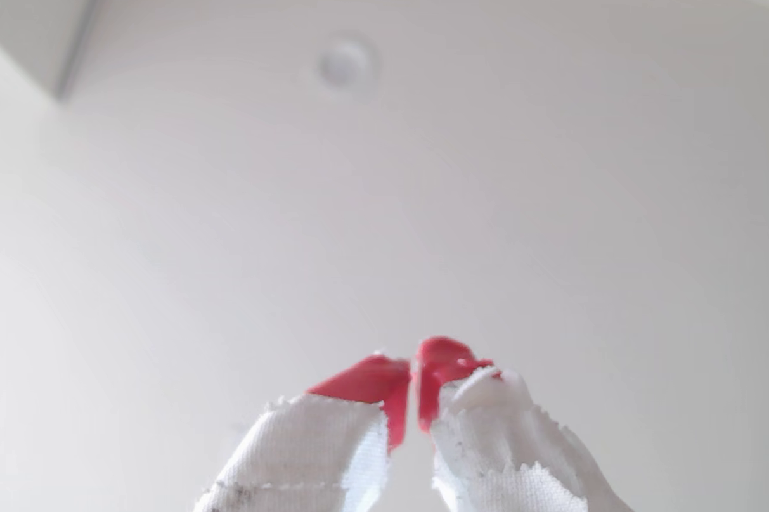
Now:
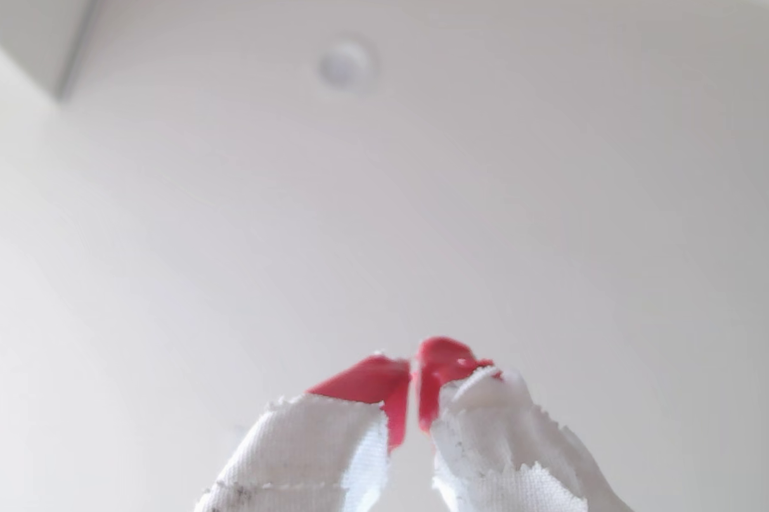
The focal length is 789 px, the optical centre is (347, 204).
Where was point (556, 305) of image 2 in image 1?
[555, 306]
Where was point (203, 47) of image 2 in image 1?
[202, 47]
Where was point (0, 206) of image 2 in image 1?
[0, 205]
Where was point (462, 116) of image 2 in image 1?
[461, 117]
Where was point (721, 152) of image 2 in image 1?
[720, 153]
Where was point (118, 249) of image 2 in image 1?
[117, 249]
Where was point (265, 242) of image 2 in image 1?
[264, 242]
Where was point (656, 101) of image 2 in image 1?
[655, 101]
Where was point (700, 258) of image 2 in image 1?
[698, 259]
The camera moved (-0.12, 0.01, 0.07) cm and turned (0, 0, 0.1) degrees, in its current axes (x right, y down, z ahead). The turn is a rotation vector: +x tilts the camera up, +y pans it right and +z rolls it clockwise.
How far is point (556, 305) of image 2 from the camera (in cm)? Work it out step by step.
Same point in image 1: (555, 306)
Lens distortion: too large to triangulate
Estimated depth ~ 58.4 cm
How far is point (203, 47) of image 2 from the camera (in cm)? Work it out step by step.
Same point in image 1: (202, 47)
Lens distortion: small
Corrected for the turn = (202, 47) rotated by (0, 0, -0.1) degrees = (202, 47)
Parallax in x = 202 - 203 = -1 px, too small to triangulate
Estimated depth ~ 63.3 cm
